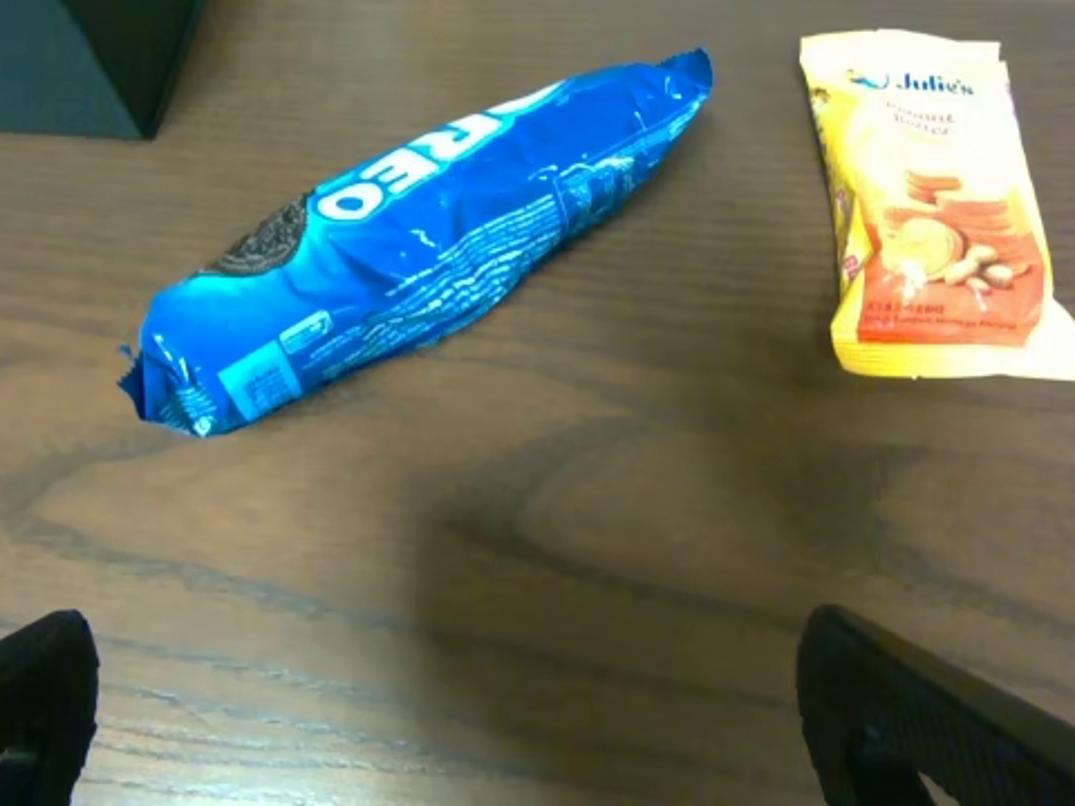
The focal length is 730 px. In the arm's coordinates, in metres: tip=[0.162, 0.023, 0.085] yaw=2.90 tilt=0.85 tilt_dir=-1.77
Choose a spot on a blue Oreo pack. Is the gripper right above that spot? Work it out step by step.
Blue Oreo pack: at (370, 269)
Spot straight below the gripper: (458, 694)
Error right in the picture ≈ -0.021 m
Error up in the picture ≈ 0.103 m
Picture right, in the arm's axes = (cos(yaw), sin(yaw)) = (cos(2.90), sin(2.90)) = (-0.971, 0.239)
Picture up, in the arm's axes = (-sin(yaw), cos(yaw)) = (-0.239, -0.971)
Move = error right × picture right + error up × picture up = -0.021 × (-0.971, 0.239) + 0.103 × (-0.239, -0.971) = (-0.004, -0.105) m
Goal = tip + move = (0.162, 0.023) + (-0.004, -0.105) = (0.158, -0.082) m
Length of the move = √((-0.004)² + (-0.105)²) = 0.105 m
Lined up (within 0.02 m)? 0.105 ≥ 0.02, so no
